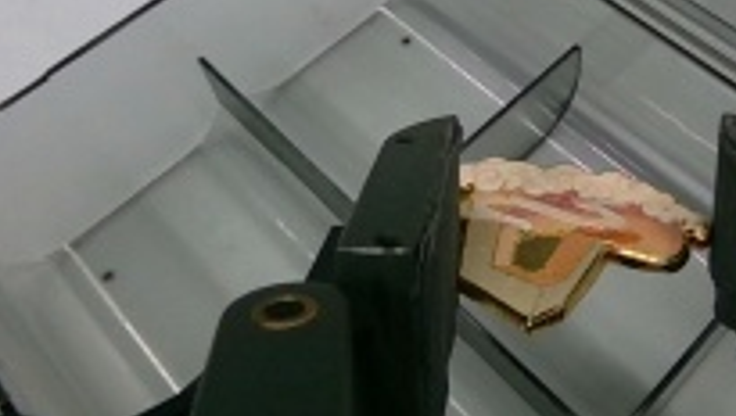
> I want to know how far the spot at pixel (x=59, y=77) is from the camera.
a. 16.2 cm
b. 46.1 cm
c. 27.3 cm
a
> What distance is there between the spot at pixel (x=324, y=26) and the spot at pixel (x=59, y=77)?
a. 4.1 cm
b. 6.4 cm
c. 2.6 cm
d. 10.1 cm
b
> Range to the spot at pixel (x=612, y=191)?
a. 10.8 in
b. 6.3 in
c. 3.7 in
c
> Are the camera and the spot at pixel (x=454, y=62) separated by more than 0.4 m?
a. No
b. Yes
a
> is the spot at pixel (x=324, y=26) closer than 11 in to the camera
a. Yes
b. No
a
